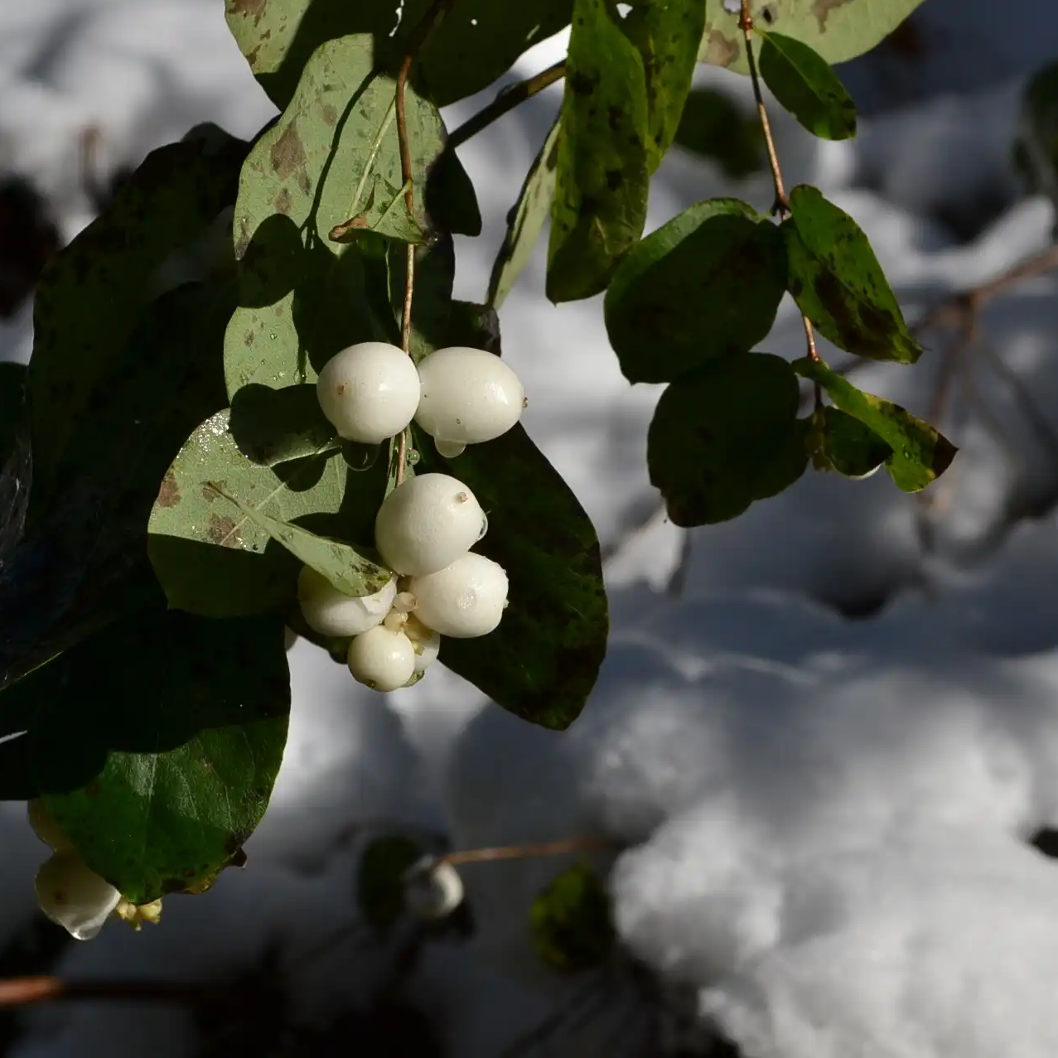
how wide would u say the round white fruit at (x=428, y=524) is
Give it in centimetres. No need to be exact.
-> 1 cm.
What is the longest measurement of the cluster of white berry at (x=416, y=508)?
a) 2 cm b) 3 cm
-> b)
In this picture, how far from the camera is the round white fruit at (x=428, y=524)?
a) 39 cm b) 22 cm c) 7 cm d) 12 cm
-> b)
